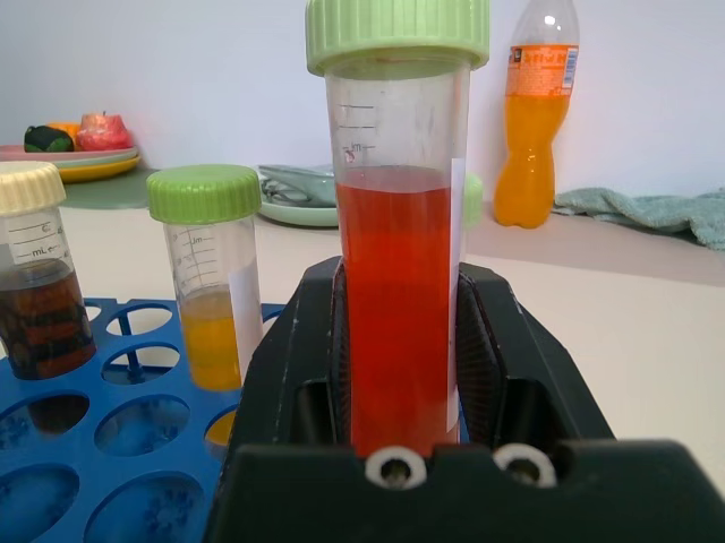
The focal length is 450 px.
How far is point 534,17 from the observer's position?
16.64 inches

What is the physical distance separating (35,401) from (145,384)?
0.04 meters

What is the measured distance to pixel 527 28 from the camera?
16.80 inches

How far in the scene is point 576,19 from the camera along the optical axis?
421 mm

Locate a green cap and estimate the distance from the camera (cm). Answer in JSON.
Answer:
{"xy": [397, 34], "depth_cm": 6.7}

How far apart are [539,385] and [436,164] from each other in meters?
0.04

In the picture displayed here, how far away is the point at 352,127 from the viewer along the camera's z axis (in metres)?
0.08

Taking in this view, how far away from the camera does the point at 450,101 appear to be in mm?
78

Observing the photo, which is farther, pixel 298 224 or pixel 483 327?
pixel 298 224

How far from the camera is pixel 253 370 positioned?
69 mm

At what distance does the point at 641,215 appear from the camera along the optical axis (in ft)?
1.51

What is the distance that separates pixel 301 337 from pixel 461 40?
0.05m

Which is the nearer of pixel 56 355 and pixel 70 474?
pixel 70 474

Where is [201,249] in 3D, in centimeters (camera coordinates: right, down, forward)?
(-4.7, -0.6, 13.2)

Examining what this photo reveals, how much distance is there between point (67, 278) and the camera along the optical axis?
0.501 feet

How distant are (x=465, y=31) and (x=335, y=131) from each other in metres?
0.03

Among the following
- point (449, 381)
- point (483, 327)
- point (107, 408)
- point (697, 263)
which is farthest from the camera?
point (697, 263)

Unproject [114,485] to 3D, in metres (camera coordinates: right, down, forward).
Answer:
(-0.062, 0.055, 0.112)
